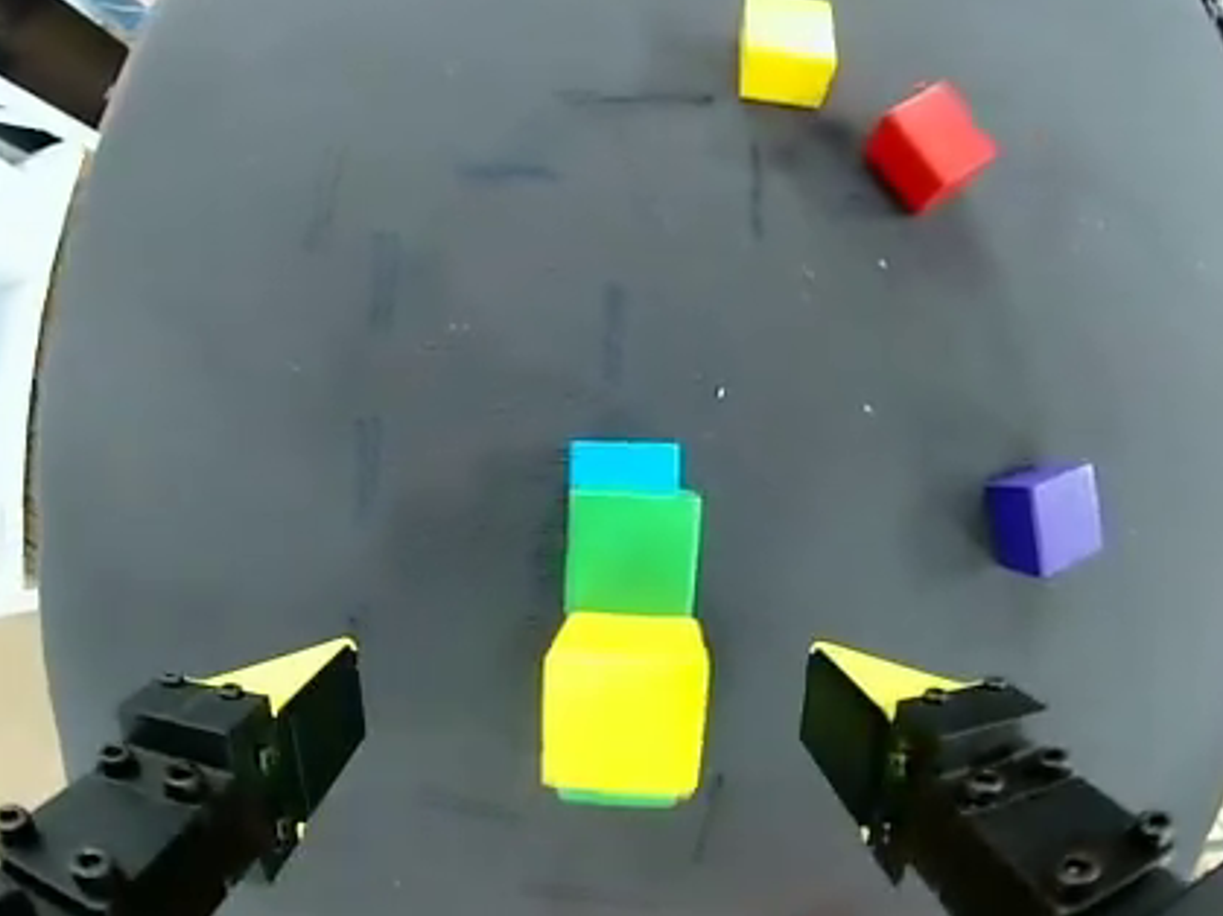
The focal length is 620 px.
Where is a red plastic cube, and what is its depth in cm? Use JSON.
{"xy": [923, 150], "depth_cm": 15.8}
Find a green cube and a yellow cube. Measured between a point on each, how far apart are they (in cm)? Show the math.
Green cube: pixel (631, 544), depth ≈ 13.6 cm
Yellow cube: pixel (789, 33), depth ≈ 16.5 cm
Gap in the image plane ≈ 16.8 cm
Depth gap = 16.5 - 13.6 = 2.9 cm
Distance = √(gap in the image plane² + depth gap²) = √(16.8² + 2.9²) = 17.0 cm
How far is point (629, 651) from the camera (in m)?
0.109
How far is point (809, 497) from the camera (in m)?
0.188
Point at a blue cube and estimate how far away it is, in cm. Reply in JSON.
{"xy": [1040, 509], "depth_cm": 14.9}
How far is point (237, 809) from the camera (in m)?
0.057
